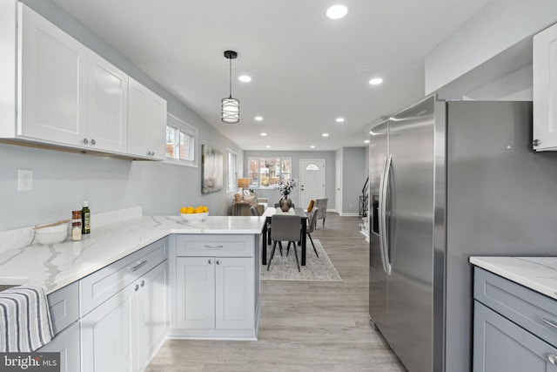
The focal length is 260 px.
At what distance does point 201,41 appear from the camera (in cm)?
236

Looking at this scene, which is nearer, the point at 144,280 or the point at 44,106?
the point at 44,106

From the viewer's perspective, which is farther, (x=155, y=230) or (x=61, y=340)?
(x=155, y=230)

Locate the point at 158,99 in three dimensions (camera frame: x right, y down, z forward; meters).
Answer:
(-1.23, -0.88, 2.65)

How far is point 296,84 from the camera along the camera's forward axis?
3428 millimetres

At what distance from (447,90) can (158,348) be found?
11.3 ft

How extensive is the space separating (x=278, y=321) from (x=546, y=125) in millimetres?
2434

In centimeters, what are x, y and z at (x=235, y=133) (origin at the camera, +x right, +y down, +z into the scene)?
(-117, -142, 704)

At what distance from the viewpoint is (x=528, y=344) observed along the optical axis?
115cm

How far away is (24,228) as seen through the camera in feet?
5.33

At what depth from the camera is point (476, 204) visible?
1.49 m

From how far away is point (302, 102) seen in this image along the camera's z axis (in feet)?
14.0

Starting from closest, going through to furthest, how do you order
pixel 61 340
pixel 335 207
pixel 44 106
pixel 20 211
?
pixel 61 340, pixel 44 106, pixel 20 211, pixel 335 207

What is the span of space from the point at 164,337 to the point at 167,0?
258 centimetres

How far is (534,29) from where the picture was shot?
156cm

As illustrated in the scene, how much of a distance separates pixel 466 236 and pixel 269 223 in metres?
3.10

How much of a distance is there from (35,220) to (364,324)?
2.77 meters

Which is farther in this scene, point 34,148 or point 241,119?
point 241,119

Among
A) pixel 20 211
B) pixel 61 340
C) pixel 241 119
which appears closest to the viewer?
pixel 61 340

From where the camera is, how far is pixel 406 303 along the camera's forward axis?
178cm

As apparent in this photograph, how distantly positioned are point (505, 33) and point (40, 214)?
3370 mm

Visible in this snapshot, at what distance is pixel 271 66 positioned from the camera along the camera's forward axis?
9.48ft

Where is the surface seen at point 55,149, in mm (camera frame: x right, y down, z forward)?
(-1537, -252, 1779)
